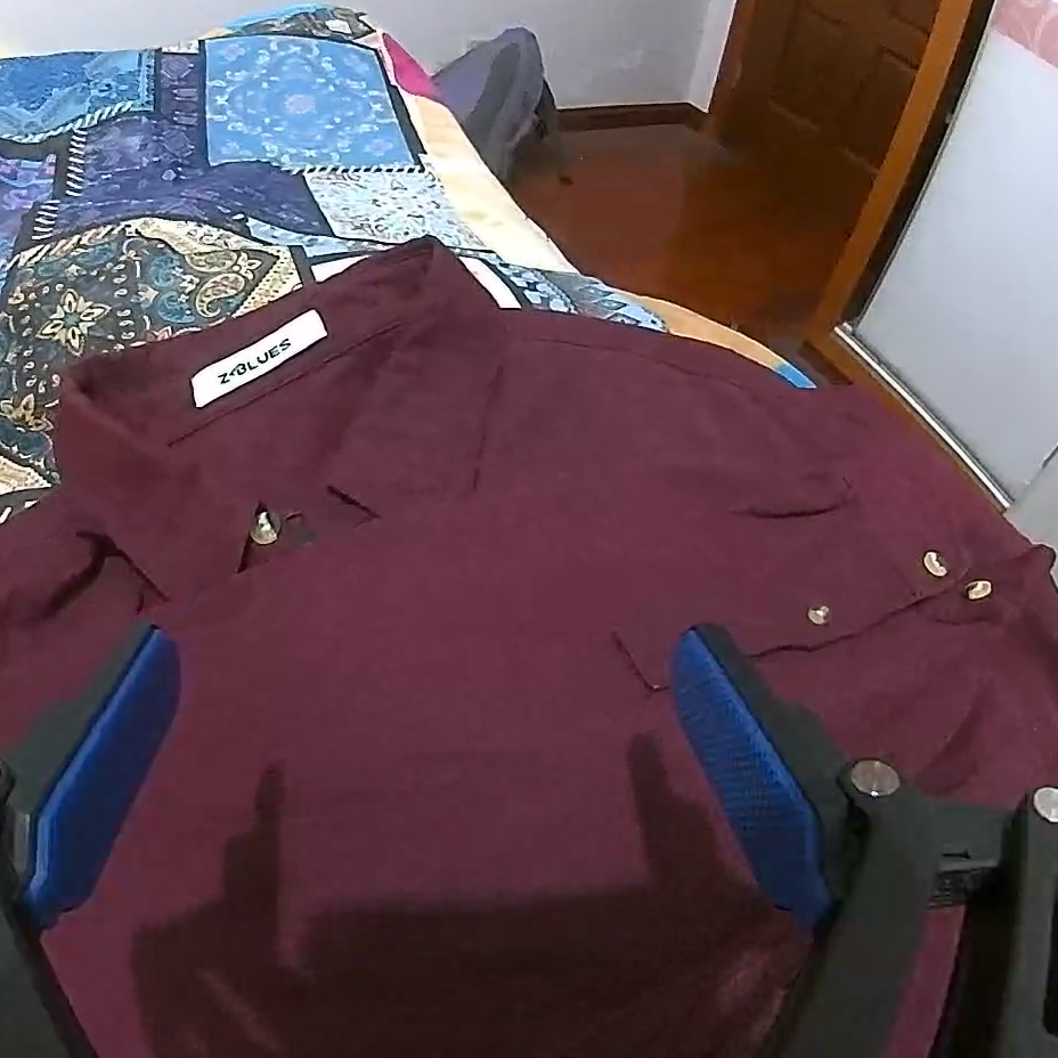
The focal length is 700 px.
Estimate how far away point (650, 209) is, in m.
1.598
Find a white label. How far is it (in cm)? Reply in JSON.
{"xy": [224, 376], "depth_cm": 29.0}
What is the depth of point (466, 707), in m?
0.184
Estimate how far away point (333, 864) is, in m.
0.155
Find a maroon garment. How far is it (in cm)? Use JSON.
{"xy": [425, 911], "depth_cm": 14.3}
